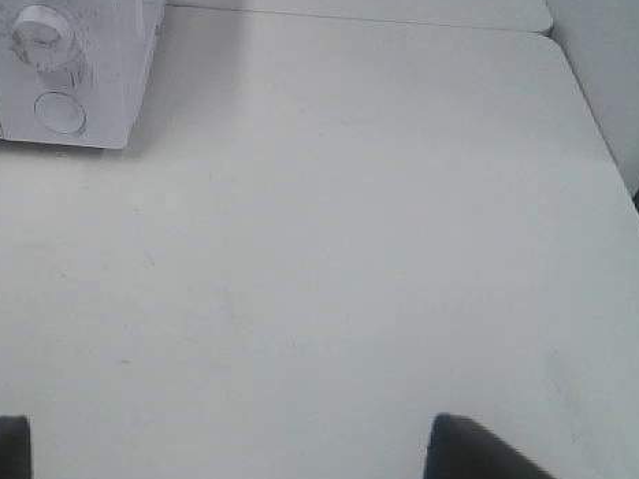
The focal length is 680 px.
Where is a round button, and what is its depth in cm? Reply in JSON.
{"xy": [59, 111], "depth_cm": 49.3}
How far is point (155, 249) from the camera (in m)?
0.475
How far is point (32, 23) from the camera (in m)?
0.424
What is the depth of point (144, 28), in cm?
54.1
